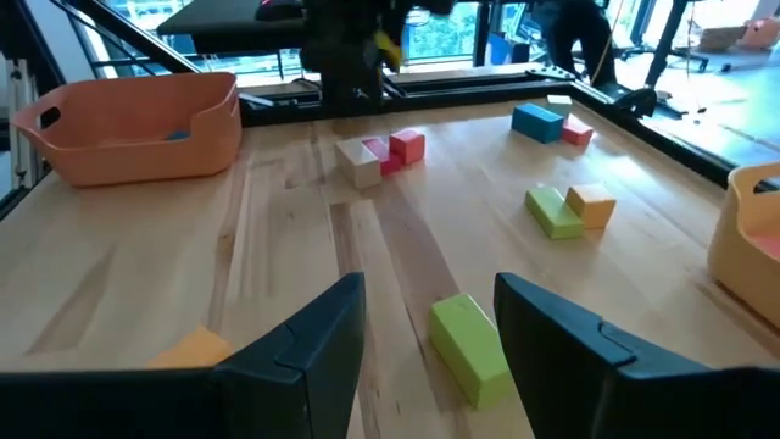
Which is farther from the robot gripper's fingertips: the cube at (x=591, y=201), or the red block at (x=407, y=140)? The red block.
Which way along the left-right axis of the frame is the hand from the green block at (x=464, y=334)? Left.
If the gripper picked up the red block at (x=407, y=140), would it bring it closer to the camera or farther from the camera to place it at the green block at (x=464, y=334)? Closer.
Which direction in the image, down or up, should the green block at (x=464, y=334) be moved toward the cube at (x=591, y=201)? Up.
